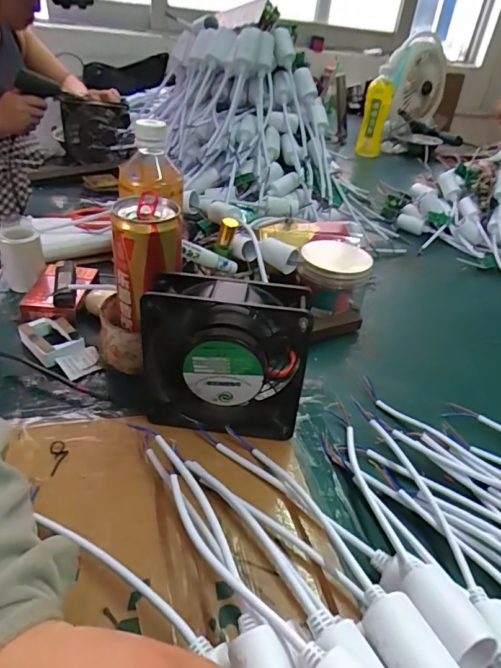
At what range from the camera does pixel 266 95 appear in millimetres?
675

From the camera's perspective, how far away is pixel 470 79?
2.00 meters

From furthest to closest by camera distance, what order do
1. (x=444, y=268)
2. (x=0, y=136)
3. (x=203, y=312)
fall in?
(x=0, y=136), (x=444, y=268), (x=203, y=312)

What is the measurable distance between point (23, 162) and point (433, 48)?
1.23m

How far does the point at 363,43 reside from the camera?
1907mm

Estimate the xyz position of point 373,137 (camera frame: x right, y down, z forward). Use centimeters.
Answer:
(32.8, -52.3, 119.0)

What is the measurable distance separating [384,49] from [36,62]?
55.53 inches

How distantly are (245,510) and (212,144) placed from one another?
1.655 ft

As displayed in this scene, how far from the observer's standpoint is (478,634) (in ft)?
0.68

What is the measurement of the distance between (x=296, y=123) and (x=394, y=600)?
664mm

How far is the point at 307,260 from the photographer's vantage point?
505mm

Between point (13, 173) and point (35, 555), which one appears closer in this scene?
point (35, 555)

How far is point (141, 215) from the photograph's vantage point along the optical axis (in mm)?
363

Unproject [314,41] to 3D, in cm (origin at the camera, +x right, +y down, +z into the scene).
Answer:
(23.7, -109.2, 166.8)

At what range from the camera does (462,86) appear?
2.03m

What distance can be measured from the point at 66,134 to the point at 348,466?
0.86 meters

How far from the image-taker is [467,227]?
2.440 ft

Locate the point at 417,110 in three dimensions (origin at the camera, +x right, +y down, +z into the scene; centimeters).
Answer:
(49.4, -66.1, 132.2)

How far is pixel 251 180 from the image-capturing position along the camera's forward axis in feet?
2.13

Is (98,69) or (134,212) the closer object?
(134,212)

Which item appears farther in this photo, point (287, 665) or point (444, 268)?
point (444, 268)

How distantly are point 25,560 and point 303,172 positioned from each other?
0.63m

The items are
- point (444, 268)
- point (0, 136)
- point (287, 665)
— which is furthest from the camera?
point (0, 136)
